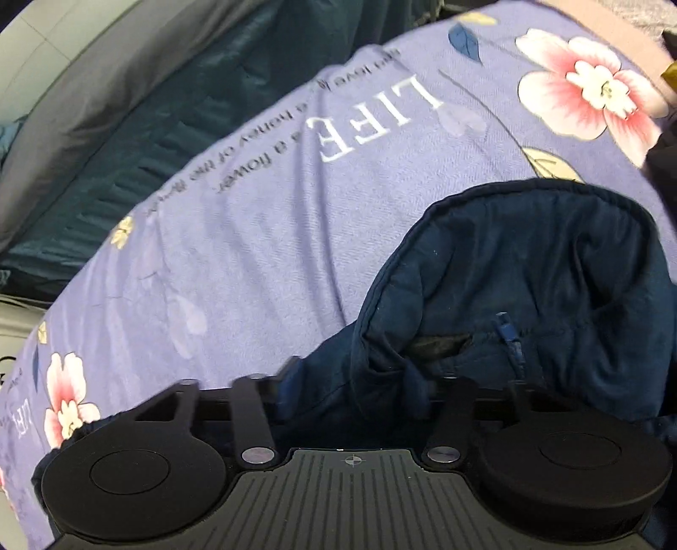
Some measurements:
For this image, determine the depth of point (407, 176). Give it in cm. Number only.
14.9

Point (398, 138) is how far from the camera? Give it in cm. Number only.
15.5

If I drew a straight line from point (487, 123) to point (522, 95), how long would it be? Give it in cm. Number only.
3.6

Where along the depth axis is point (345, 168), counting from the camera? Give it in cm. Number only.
15.8

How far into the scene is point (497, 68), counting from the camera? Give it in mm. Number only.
146

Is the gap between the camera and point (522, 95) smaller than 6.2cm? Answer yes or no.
No.

